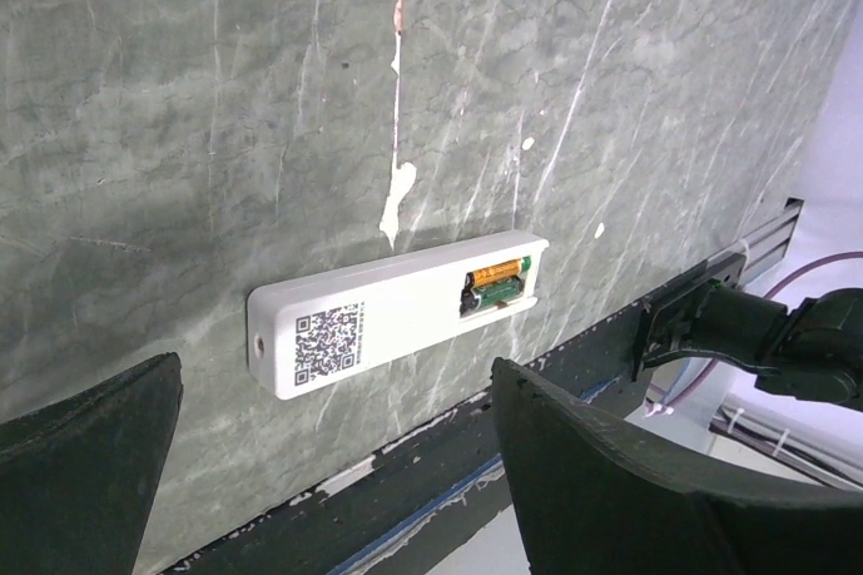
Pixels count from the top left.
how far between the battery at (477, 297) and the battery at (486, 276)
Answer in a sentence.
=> That's roughly 1.0 centimeters.
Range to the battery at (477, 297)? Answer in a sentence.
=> It's about 23.4 centimeters away.
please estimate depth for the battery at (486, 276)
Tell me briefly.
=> About 23.2 centimeters from the camera.
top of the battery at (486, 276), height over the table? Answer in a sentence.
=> It reaches 2.0 centimeters.
